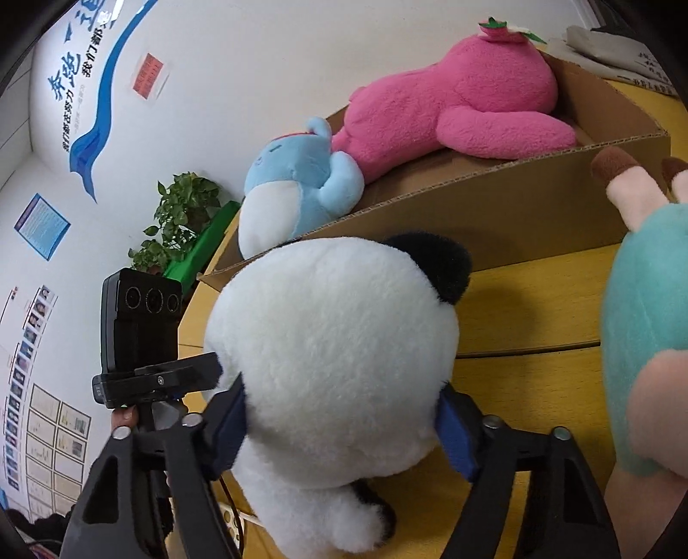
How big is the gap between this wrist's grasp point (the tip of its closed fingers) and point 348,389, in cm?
3.9

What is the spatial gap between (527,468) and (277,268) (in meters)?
0.119

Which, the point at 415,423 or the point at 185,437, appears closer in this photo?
the point at 185,437

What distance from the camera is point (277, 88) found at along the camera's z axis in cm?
65.0

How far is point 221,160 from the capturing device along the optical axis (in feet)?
3.182

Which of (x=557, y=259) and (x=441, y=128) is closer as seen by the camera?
(x=557, y=259)

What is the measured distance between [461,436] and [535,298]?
11.2 centimetres

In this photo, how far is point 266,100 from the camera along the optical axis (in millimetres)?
699

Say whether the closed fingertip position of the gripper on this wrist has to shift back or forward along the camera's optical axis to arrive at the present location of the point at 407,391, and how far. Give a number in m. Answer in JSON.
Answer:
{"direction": "back", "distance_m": 0.036}

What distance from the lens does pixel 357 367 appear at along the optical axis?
9.2 cm

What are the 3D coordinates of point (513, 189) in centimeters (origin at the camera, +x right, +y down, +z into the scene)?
(8.8, -5.4, 10.5)

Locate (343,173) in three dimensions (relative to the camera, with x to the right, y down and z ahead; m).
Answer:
(0.004, -0.127, 0.253)

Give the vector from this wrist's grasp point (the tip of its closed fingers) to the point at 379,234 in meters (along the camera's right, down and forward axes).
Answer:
(0.024, -0.075, 0.034)

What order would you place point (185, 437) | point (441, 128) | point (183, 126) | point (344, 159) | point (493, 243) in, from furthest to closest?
point (183, 126), point (344, 159), point (441, 128), point (493, 243), point (185, 437)

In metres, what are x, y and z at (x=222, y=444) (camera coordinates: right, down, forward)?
(-0.037, 0.047, 0.068)

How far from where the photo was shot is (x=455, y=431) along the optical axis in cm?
7.5

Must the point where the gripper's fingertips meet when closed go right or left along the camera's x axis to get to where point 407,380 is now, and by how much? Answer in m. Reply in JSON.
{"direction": "right", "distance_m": 0.024}

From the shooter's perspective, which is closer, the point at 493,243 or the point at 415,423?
the point at 415,423

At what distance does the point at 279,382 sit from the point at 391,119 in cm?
26.9

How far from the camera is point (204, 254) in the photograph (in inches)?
42.28

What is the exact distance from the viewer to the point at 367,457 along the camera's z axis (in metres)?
0.096

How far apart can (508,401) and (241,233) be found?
291 mm

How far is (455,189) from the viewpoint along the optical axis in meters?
0.118

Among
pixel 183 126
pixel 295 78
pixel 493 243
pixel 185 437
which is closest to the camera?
pixel 185 437

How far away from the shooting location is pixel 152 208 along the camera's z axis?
138.3 centimetres

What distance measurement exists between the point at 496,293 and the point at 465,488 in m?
0.122

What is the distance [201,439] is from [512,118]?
0.290 m
